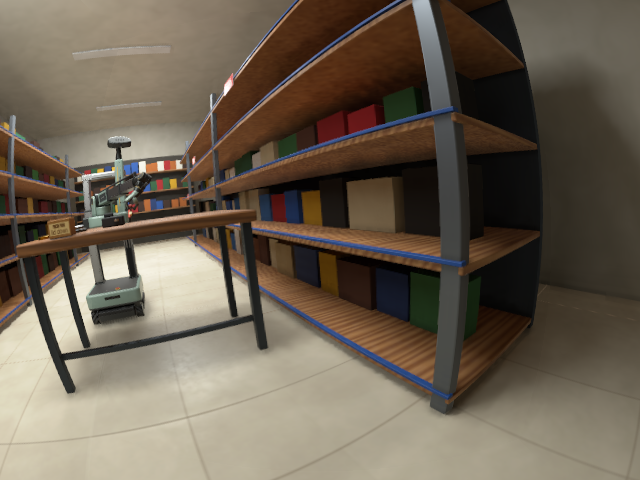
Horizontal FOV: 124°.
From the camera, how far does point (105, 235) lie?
1065mm

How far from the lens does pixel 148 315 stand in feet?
6.868

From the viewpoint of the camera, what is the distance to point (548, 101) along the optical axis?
1683 mm

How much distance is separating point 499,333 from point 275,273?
6.961 ft

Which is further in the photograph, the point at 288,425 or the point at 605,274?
the point at 605,274

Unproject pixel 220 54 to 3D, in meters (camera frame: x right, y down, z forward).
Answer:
(-1.672, -3.118, 4.078)

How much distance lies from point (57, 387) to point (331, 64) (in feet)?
7.342

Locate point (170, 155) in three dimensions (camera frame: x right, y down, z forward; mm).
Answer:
(-4315, -2439, 7517)

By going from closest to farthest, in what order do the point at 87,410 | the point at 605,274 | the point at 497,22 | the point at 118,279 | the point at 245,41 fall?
the point at 87,410
the point at 497,22
the point at 605,274
the point at 118,279
the point at 245,41

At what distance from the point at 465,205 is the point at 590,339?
128.5 centimetres

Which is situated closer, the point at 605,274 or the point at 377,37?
the point at 377,37

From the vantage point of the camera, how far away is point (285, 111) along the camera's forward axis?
2.058m

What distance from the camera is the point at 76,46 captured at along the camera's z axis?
248.5 centimetres

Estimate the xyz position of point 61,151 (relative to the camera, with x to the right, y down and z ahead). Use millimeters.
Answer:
(-7190, -2461, 5697)

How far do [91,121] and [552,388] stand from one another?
898.7cm

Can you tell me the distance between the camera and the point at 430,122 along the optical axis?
819 millimetres

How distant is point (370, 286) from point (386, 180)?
0.645m

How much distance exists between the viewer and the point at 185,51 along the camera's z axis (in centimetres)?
370.8

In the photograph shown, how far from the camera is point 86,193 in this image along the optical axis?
6.581ft

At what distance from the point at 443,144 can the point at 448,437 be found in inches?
38.17

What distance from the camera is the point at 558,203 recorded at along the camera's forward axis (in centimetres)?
180.5

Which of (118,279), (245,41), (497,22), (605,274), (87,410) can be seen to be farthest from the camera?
(245,41)

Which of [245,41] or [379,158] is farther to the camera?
[245,41]
